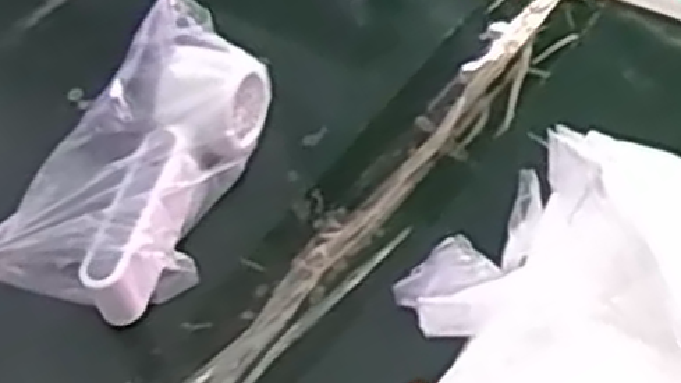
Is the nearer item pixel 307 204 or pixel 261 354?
pixel 261 354

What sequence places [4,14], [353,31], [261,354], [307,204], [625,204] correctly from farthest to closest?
1. [4,14]
2. [353,31]
3. [307,204]
4. [261,354]
5. [625,204]

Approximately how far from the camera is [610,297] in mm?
464

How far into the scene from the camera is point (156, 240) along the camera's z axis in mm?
572

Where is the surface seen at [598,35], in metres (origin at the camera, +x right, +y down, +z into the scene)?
(0.154, -0.094, 0.644)

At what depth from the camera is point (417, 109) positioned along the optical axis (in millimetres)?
647

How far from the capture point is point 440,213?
1.889ft

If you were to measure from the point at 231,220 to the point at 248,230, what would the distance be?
12 millimetres

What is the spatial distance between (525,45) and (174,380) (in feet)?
0.921

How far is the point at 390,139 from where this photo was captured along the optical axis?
634 mm

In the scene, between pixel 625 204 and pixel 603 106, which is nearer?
pixel 625 204

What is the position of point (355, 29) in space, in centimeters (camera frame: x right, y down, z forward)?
(1.0, -10.2, 69.6)

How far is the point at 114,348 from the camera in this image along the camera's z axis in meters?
0.571

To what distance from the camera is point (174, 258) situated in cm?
58.2

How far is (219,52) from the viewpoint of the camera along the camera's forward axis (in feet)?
2.069

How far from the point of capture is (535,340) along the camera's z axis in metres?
0.455

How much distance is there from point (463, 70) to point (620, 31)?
0.317 ft

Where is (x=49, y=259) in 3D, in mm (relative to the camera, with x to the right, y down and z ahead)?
(-144, 34, 560)

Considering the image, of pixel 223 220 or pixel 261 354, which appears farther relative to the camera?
pixel 223 220

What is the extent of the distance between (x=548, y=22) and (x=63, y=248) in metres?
0.312

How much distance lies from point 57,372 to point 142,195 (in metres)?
0.098

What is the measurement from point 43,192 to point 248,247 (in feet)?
0.357

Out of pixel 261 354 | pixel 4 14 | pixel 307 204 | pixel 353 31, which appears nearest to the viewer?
pixel 261 354
